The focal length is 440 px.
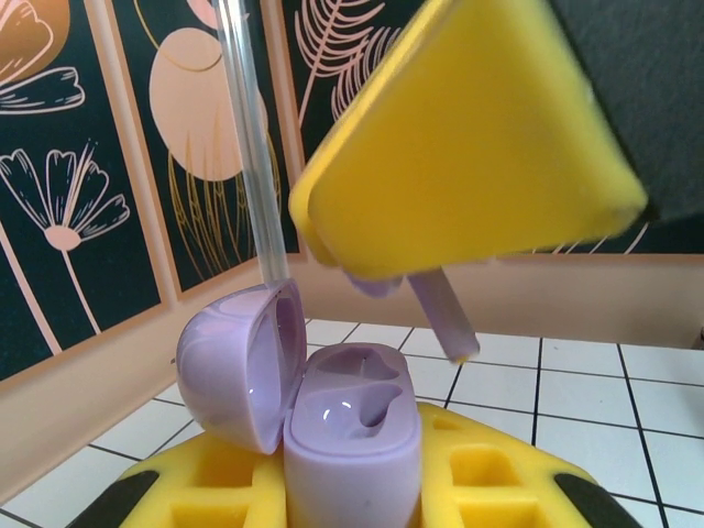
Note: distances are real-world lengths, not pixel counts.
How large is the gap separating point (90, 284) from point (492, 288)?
0.607m

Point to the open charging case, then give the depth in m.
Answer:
[352, 424], 0.067 m

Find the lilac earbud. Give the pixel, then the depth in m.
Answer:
[438,311], 0.074 m

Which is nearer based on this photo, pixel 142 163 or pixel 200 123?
pixel 142 163

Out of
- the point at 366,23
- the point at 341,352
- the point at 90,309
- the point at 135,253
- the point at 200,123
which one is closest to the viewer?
the point at 341,352

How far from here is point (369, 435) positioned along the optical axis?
0.065 m

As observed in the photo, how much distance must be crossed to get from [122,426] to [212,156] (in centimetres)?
45.5

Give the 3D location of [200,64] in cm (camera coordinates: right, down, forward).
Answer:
(-25.4, -34.5, 73.7)

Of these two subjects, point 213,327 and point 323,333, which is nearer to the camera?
point 213,327

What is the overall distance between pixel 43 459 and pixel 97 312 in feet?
0.593

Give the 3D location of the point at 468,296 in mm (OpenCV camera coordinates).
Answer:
(206, 52, 759)

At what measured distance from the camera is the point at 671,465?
397mm

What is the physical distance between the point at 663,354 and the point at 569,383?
15.1 cm

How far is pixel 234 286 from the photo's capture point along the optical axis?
82.3cm

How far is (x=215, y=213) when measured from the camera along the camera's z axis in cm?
77.6

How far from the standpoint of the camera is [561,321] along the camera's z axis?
704 millimetres

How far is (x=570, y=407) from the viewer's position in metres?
0.492

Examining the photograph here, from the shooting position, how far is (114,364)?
601 millimetres

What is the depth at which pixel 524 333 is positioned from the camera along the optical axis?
0.735m
